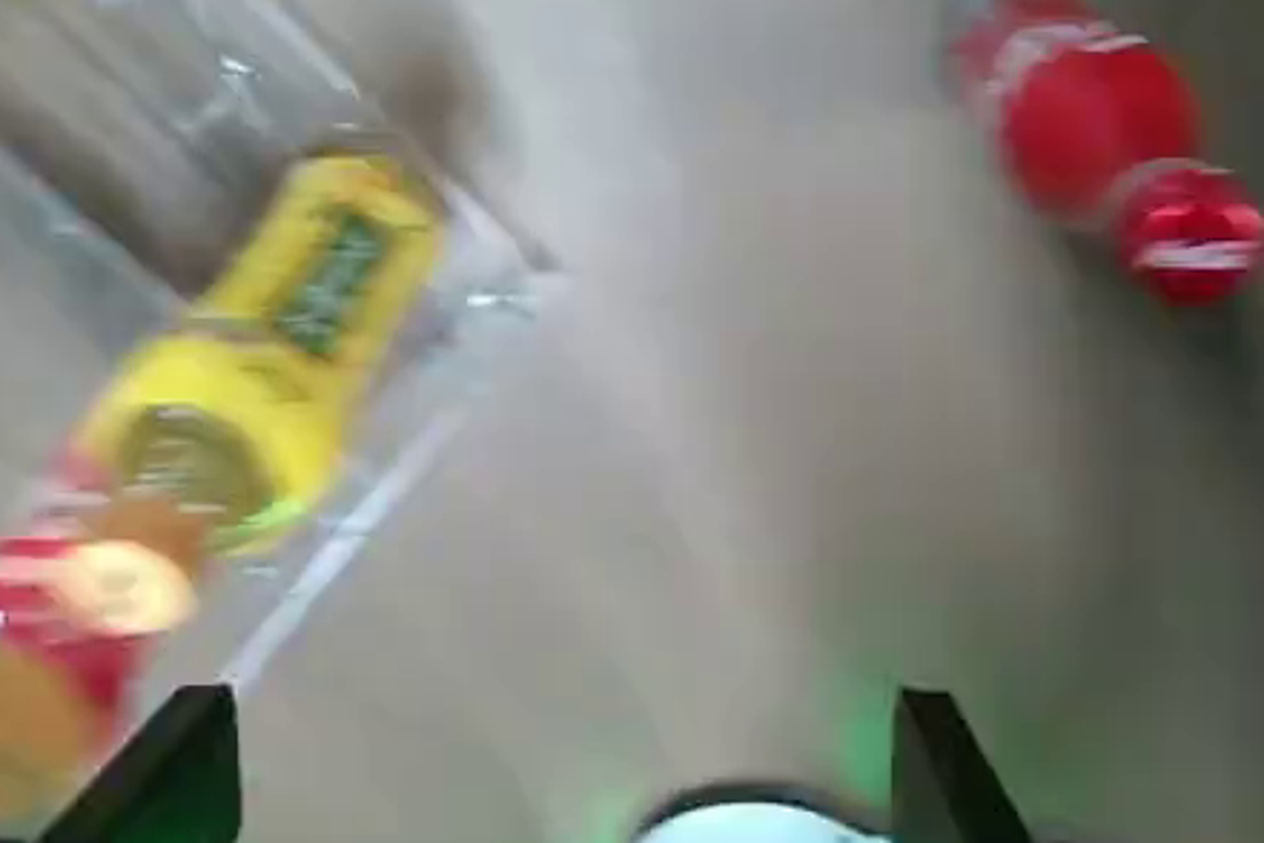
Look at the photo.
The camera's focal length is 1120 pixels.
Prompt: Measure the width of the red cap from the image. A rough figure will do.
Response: Around 3 cm.

